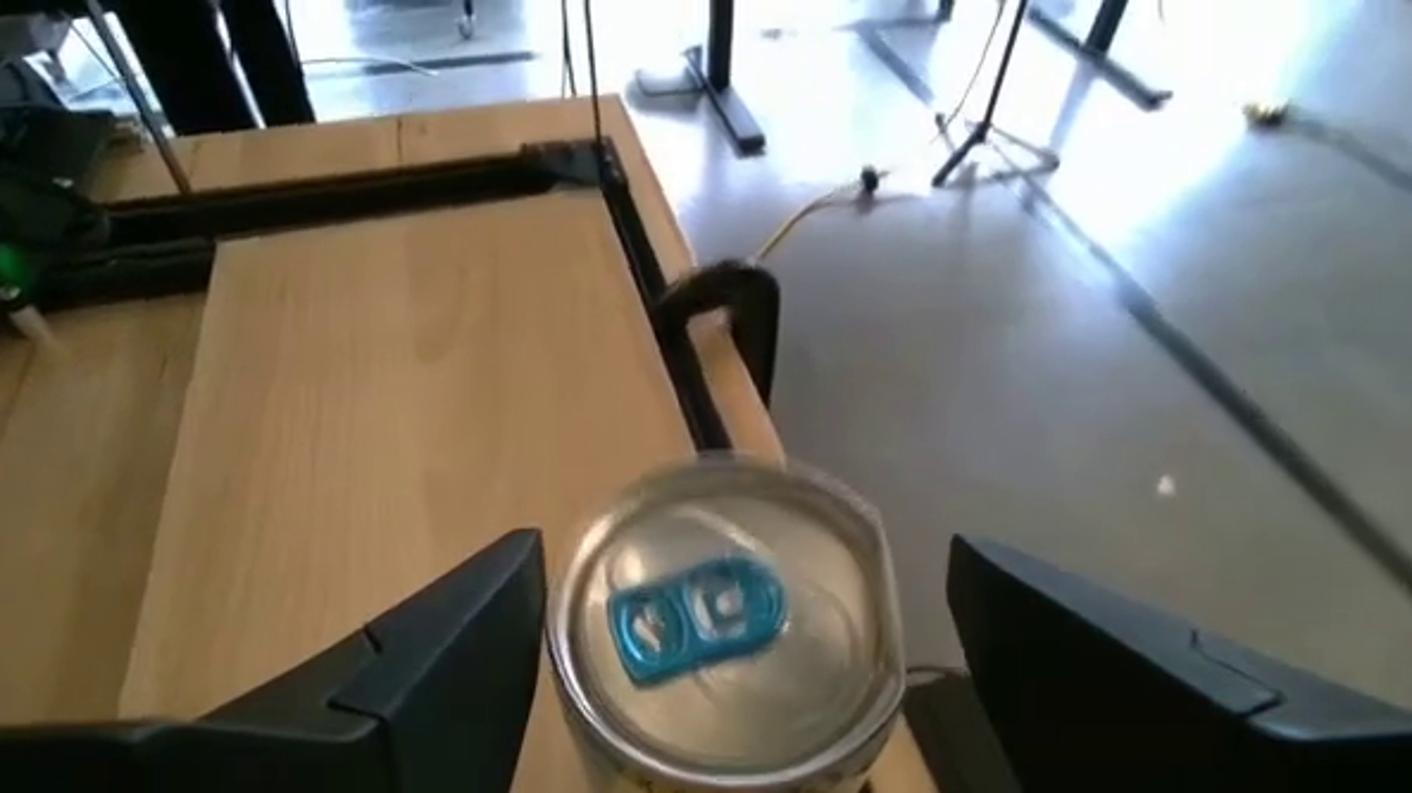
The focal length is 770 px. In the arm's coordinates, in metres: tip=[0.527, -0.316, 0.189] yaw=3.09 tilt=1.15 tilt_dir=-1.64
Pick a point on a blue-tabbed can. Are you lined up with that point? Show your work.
Blue-tabbed can: pixel (727, 622)
Going straight down, the gripper lands at: (760, 603)
Error right in the image ~ -0.005 m
Error up in the image ~ -0.003 m
Image right, in the arm's axes = (cos(yaw), sin(yaw)) = (cos(3.09), sin(3.09)) = (-0.999, 0.052)
Image up, in the arm's axes = (-sin(yaw), cos(yaw)) = (-0.052, -0.999)
Move = error right * image right + error up * image up = -0.005 * (-0.999, 0.052) + (-0.003) * (-0.052, -0.999) = (0.005, 0.003) m
Goal = tip + move = (0.527, -0.316) + (0.005, 0.003) = (0.532, -0.313) m
Length of the move = sqrt(0.005**2 + 0.003**2) = 0.006 m
Lined up (within 0.02 m)? 0.006 < 0.02, so yes
